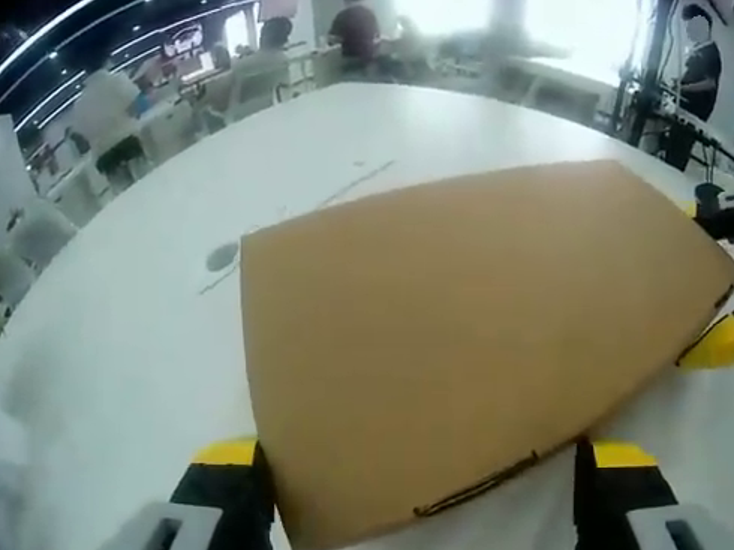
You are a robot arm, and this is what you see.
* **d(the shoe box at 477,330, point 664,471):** 18 centimetres
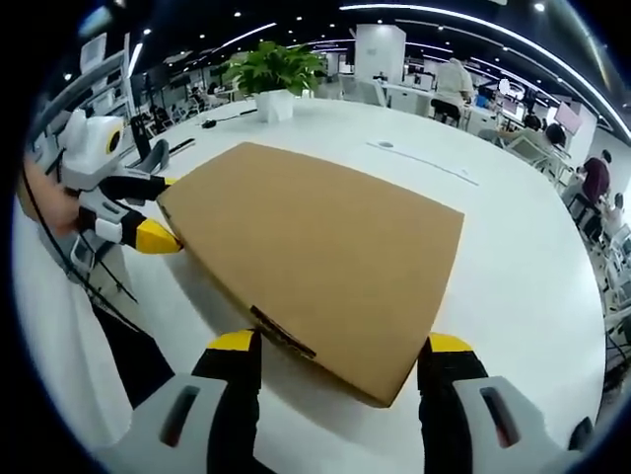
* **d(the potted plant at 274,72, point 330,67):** 591 centimetres
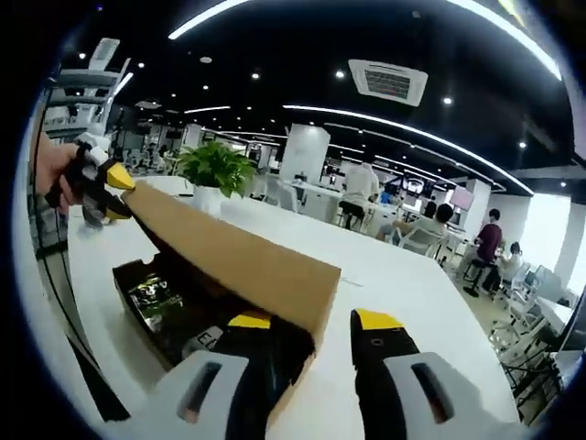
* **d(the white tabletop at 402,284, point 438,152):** 560 centimetres
